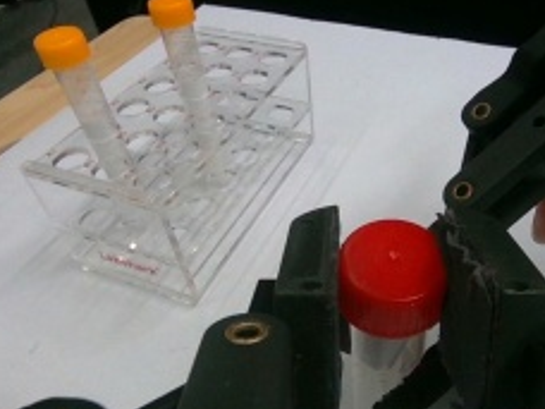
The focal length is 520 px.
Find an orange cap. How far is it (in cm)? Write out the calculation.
Location: (60, 44)
Opposite edges: (40, 55), (85, 40)
Span in the image = sqrt((85 - 40)**2 + (55 - 40)**2) = 47 px
Actual span ~ 2.0 cm
Depth = focal length * actual span / span in the image = 520 * 2.0 / 47 = 22.1 cm
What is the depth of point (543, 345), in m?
0.071
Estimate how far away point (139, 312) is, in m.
0.272
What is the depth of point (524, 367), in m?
0.074
